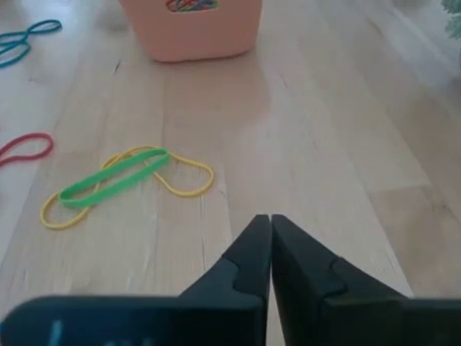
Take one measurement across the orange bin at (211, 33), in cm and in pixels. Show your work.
Physical size ≈ 11.8 cm
Edges: (134, 30), (257, 30)
Size in the image = 257 - 134 = 123 px
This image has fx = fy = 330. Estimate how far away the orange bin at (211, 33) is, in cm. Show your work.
Distance = focal length * physical size / size in the image = 330 * 11.8 / 123 = 31.7 cm
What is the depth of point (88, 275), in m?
0.190
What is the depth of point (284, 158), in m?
0.247
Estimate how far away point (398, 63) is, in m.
0.328
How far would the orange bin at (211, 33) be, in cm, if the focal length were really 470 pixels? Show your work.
Distance = focal length * physical size / size in the image = 470 * 11.8 / 123 = 45.1 cm
